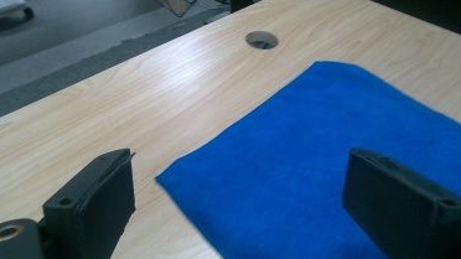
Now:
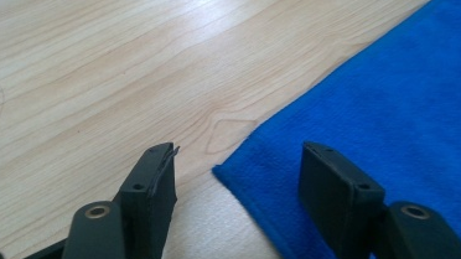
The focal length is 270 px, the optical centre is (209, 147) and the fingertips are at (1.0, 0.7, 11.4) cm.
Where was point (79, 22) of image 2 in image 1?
[83, 120]
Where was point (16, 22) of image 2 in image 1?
[43, 123]
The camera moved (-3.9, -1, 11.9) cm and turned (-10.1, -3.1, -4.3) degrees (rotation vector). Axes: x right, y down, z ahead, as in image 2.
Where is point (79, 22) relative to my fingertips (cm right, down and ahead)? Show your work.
In image 1: (83, 120)
Lens distortion: small
With the camera's turn undone = (83, 120) rotated by (10.1, 3.1, 4.3) degrees = (100, 63)
Disparity in y = 63 - 22 = 41 px
Pixels from centre = 63 - 147 = -84 px
Depth = (focal length * move down - pixels from centre * move ahead) / disparity = (270 * (-1) - (-84) * 11.9) / 41 = (-270 - (-999.6)) / 41 = 729.6 / 41 = 17.8 cm
Right of the camera = (x - centre x) * depth / focal length = (79 - 209) * 17.8 / 270 = -8.6 cm
Down from the camera = (y - centre y) * depth / focal length = (22 - 147) * 17.8 / 270 = -8.2 cm
From the fingertips = (right, down, depth) - fingertips = (-8.6, -8.2, 17.8) - (1.0, 0.7, 11.4) = (-9.6, -8.9, 6.4) cm
If I closed now, would that point be between the fingertips? no
